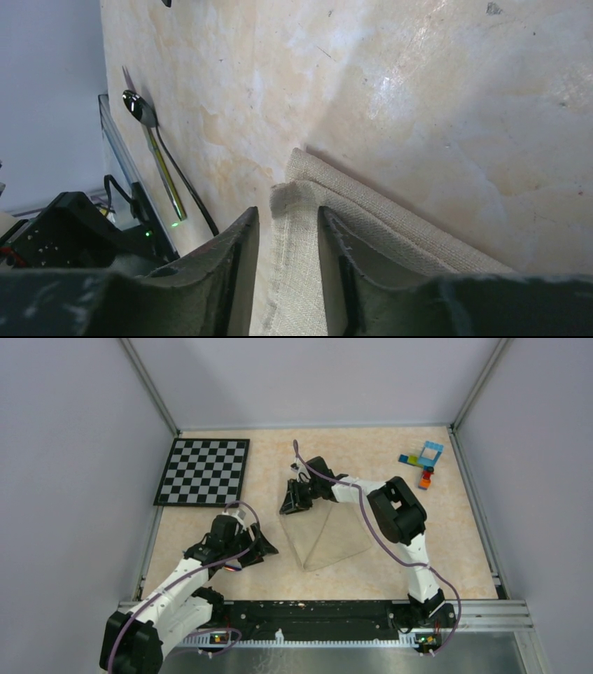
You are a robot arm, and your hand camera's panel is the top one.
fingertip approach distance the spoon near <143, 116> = 18.4 centimeters
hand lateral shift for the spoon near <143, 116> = 16.7 centimeters to the left
